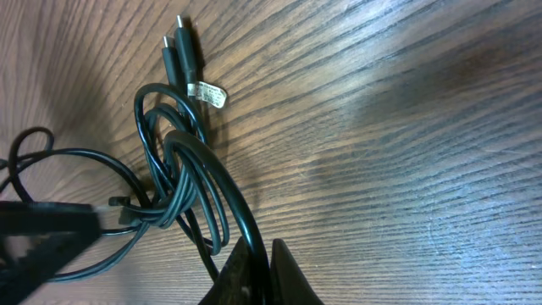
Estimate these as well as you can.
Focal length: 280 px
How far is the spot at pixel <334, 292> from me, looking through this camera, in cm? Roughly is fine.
16 cm.
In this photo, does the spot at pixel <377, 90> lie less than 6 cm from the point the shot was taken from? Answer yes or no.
No.
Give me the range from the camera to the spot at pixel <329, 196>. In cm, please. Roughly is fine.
14 cm.
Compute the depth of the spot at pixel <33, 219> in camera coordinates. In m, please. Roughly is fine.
0.14 m.
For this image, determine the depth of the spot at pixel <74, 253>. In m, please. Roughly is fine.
0.15 m.
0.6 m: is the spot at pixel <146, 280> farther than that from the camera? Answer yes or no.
No.
